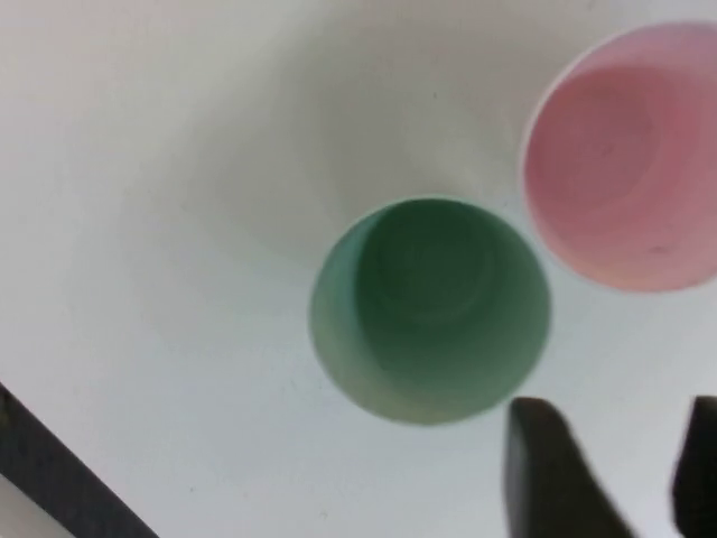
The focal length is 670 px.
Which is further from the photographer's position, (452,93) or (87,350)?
(87,350)

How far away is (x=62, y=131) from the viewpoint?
0.333 m

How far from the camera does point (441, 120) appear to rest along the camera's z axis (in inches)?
12.11

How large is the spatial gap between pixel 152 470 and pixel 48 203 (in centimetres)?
14.9

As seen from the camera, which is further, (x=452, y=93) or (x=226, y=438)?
(x=226, y=438)

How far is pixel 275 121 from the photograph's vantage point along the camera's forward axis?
0.318 metres

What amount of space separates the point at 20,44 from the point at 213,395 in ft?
0.637

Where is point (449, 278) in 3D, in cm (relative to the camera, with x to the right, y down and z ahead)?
(4.4, 0.0, 31.3)

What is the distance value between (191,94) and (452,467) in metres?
0.223

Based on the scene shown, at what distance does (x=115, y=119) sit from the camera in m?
0.328

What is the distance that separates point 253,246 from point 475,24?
0.473ft

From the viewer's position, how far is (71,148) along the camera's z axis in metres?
0.334

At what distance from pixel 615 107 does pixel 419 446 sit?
184 mm

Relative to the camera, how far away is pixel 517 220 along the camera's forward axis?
0.307 metres

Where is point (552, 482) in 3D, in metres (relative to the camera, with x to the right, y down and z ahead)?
(0.024, 0.025, 0.083)

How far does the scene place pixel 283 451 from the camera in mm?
356

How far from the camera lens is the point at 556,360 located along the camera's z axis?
32.1cm

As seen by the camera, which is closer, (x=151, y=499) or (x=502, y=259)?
(x=502, y=259)

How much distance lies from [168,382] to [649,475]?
9.61 inches

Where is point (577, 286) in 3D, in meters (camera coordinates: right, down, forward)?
(0.103, 0.004, 0.312)

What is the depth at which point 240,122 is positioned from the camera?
12.60 inches
